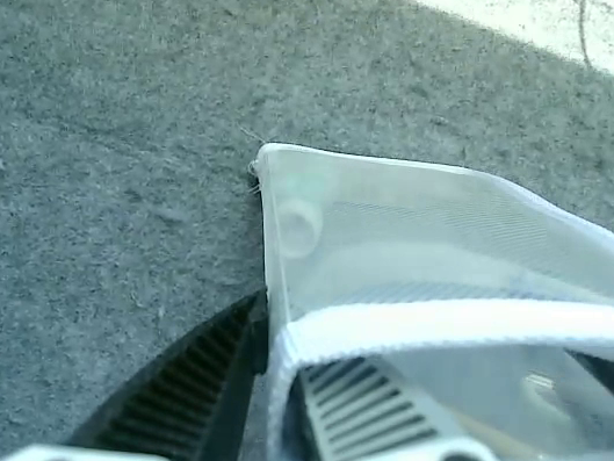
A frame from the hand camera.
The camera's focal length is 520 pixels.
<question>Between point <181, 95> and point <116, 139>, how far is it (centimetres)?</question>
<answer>about 4 cm</answer>
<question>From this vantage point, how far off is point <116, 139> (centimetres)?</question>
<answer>about 29 cm</answer>
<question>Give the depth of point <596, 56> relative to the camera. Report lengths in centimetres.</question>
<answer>about 32 cm</answer>
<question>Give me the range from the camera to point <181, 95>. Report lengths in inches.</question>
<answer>about 12 in</answer>
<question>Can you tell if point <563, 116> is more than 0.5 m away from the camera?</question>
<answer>no</answer>
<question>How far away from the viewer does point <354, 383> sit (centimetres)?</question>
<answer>about 10 cm</answer>
